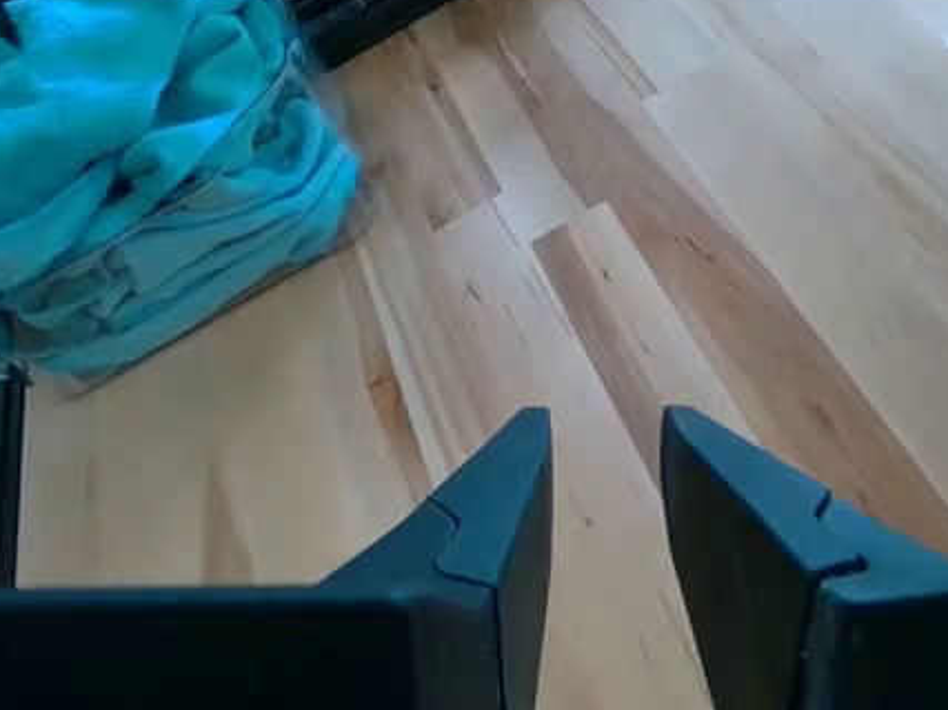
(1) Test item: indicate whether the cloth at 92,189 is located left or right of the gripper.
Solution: left
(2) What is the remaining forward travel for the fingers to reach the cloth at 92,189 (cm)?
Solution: 23.0 cm
